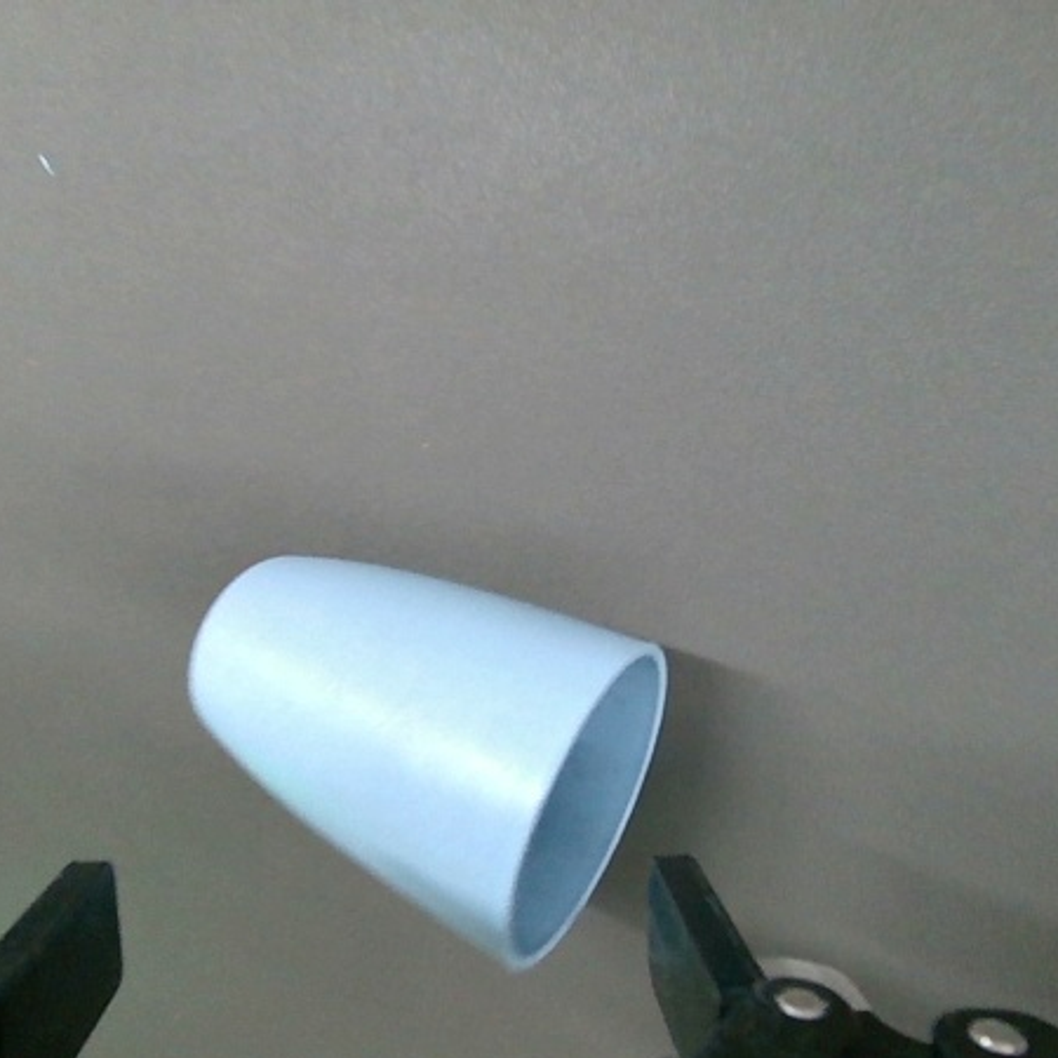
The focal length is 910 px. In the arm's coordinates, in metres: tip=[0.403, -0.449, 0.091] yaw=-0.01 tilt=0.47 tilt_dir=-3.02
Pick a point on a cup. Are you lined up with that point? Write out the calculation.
Cup: pixel (461, 734)
Going straight down, the gripper lands at: (439, 870)
Gap right in the image ≈ 0.002 m
Gap up in the image ≈ 0.027 m
Image right, in the arm's axes = (cos(yaw), sin(yaw)) = (cos(-0.01), sin(-0.01)) = (1.000, -0.010)
Image up, in the arm's axes = (-sin(yaw), cos(yaw)) = (0.010, 1.000)
Move = gap right × image right + gap up × image up = 0.002 × (1.000, -0.010) + 0.027 × (0.010, 1.000) = (0.002, 0.027) m
Target = tip + move = (0.403, -0.449) + (0.002, 0.027) = (0.405, -0.422) m
Length of the move = √(0.002² + 0.027²) = 0.027 m
Lined up (within 0.02 m)? 0.027 ≥ 0.02, so no
